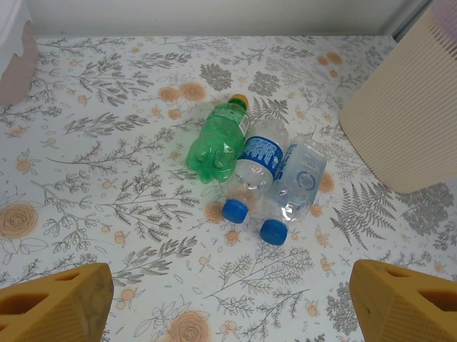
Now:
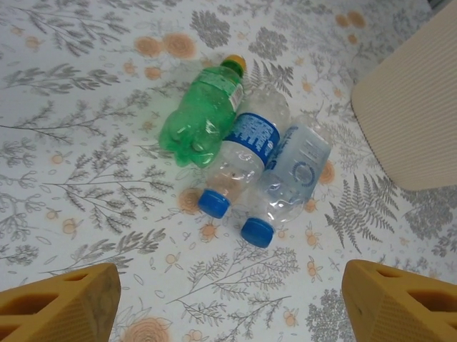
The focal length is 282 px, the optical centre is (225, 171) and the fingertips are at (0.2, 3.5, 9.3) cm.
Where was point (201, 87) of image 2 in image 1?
[215, 120]
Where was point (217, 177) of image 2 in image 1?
[235, 188]
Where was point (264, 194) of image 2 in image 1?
[275, 200]
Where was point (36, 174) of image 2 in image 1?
[91, 197]
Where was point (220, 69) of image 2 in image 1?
[228, 105]
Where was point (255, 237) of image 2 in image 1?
[271, 235]
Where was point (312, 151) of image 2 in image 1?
[311, 162]
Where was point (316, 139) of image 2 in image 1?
[313, 152]
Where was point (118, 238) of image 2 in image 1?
[158, 245]
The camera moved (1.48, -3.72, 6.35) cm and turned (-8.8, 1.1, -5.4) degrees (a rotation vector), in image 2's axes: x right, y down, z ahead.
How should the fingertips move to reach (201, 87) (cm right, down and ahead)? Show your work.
Same point in image 1: (215, 120)
Lens distortion: small, but the point shifts too little to triangulate reliably
Estimated depth ≈ 29.2 cm
Right of the camera = (x - centre x) * depth / focal length = (201 - 225) * 29.2 / 282 = -2.5 cm
Down from the camera = (y - centre y) * depth / focal length = (87 - 171) * 29.2 / 282 = -8.7 cm
From the fingertips = (right, down, depth) - fingertips = (-2.5, -8.7, 29.2) - (0.2, 3.5, 9.3) = (-2.7, -12.2, 19.9) cm
Between the fingers? no
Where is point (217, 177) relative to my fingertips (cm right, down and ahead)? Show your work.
Same point in image 1: (235, 188)
Lens distortion: small
Corrected for the turn = (235, 188) rotated by (8.8, -1.1, 5.4) degrees = (230, 145)
Parallax in y = 145 - 177 = -32 px
Pixels from centre = 145 - 171 = -26 px
Depth = (focal length * move down - pixels from centre * move ahead) / parallax = (282 * (-3.72) - (-26) * 6.35) / (-32) = (-1049.04 - (-165.1)) / (-32) = -883.94 / (-32) = 27.6 cm
Right of the camera = (x - centre x) * depth / focal length = (217 - 225) * 27.6 / 282 = -0.8 cm
Down from the camera = (y - centre y) * depth / focal length = (177 - 171) * 27.6 / 282 = 0.6 cm
From the fingertips = (right, down, depth) - fingertips = (-0.8, 0.6, 27.6) - (0.2, 3.5, 9.3) = (-1.0, -2.9, 18.3) cm
Between the fingers? no
